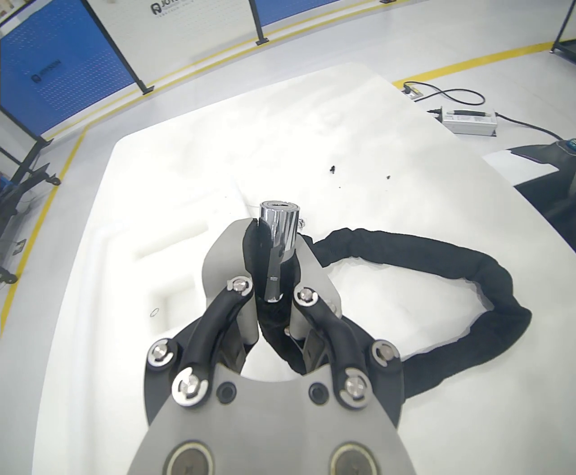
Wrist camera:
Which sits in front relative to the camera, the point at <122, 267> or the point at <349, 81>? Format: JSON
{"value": "point at <122, 267>"}
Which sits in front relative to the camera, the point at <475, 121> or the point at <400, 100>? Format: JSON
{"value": "point at <400, 100>"}
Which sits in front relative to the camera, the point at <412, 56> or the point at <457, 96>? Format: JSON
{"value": "point at <457, 96>"}
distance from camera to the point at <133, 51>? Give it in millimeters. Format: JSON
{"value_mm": 2114}
